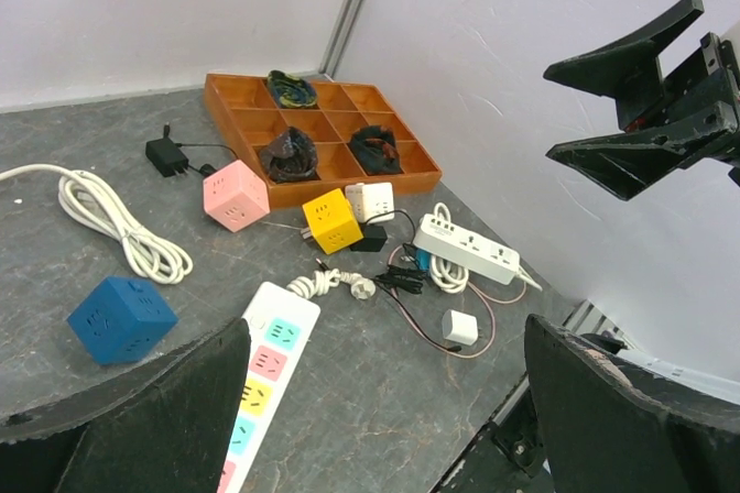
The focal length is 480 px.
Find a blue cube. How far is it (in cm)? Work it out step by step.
Pixel: (121, 319)
Edge pixels: (89, 353), (154, 287)
Size in the image = sqrt((154 - 89)^2 + (353 - 287)^2) = 93 px
True size: about 8.4 cm
Distance = focal length * true size / size in the image = 480 * 8.4 / 93 = 43.4 cm
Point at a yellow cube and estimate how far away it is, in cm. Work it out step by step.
Pixel: (336, 233)
Edge pixels: (320, 195), (343, 248)
Size in the image = sqrt((343 - 320)^2 + (248 - 195)^2) = 58 px
True size: about 7.9 cm
Distance = focal length * true size / size in the image = 480 * 7.9 / 58 = 65.4 cm
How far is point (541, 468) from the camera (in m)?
0.603
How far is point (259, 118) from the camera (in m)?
0.766
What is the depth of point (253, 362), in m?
0.505
